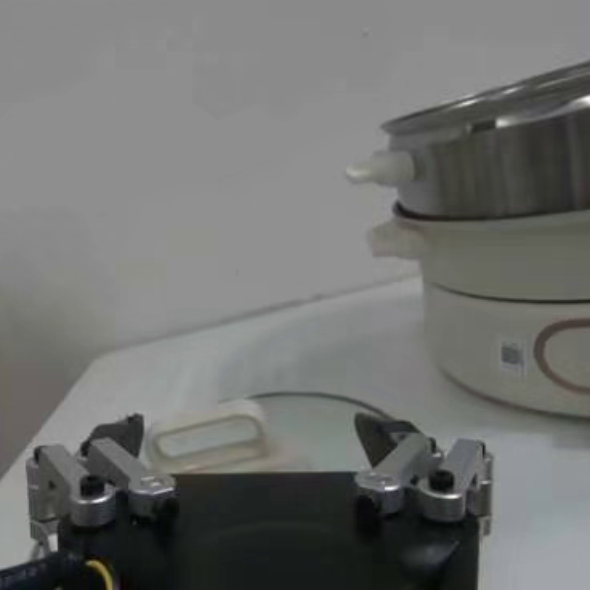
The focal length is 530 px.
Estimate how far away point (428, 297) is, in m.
0.438
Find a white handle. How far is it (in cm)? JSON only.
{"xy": [390, 169], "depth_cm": 39.6}
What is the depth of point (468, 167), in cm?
33.9
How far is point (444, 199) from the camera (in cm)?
36.7
